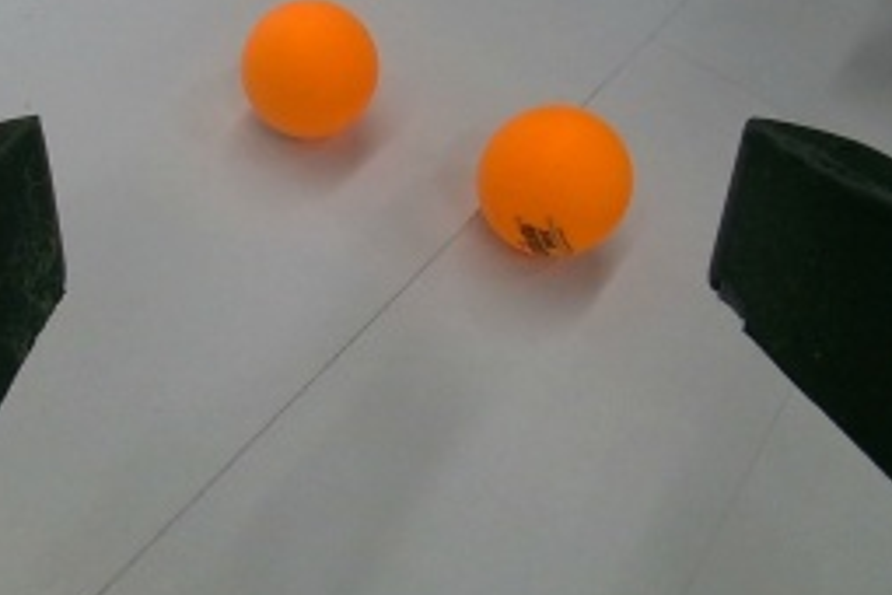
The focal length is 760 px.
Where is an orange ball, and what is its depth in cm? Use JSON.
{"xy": [309, 61], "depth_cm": 20.5}
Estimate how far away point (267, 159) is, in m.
0.227
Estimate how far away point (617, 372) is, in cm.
19.3
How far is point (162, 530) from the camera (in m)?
0.162
